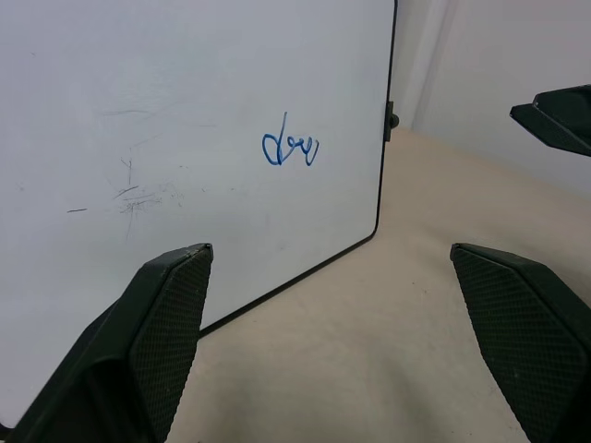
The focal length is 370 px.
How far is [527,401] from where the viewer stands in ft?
0.234

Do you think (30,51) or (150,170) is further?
(150,170)

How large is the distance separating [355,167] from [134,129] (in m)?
0.173

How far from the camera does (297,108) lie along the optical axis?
20.6 cm

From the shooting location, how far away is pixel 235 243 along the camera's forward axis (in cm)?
19.1

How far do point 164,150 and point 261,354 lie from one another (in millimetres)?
115

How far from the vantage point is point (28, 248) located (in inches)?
4.53

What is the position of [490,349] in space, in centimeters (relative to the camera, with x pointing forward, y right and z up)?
(8.4, 4.5, -2.9)

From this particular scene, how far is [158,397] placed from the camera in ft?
0.220

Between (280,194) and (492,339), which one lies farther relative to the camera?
(280,194)

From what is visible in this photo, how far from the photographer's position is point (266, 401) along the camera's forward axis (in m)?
0.169

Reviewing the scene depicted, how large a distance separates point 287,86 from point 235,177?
0.058 metres

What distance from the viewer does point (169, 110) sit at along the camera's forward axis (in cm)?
14.5

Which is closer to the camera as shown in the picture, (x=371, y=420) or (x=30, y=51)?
(x=30, y=51)

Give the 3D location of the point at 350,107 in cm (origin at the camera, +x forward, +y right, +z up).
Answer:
(24.7, 3.7, 7.9)

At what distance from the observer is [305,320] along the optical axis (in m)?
0.223

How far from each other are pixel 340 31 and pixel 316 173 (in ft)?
0.286

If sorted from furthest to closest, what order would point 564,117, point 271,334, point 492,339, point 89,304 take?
1. point 271,334
2. point 564,117
3. point 89,304
4. point 492,339

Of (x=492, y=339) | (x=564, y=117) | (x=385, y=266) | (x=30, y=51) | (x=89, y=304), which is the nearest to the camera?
(x=492, y=339)

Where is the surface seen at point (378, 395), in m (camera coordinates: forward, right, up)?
(0.182, 0.042, -0.087)

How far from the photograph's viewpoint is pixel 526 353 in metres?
0.072

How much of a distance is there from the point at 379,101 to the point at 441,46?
1.868ft
